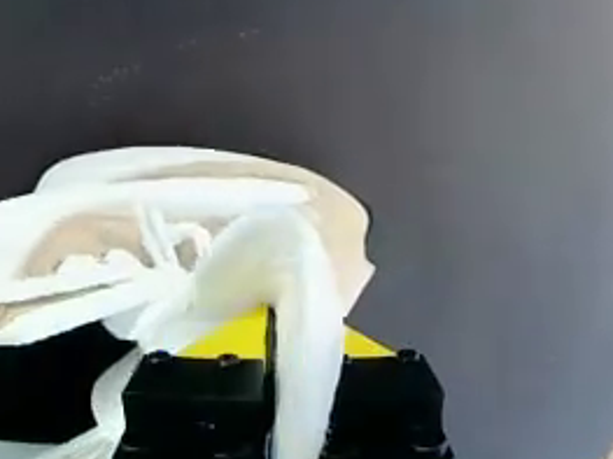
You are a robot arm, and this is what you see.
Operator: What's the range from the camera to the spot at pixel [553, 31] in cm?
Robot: 31.9 cm
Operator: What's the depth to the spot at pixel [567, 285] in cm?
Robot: 36.2 cm
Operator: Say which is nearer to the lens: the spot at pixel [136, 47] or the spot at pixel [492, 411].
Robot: the spot at pixel [136, 47]
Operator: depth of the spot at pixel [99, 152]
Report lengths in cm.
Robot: 17.9 cm
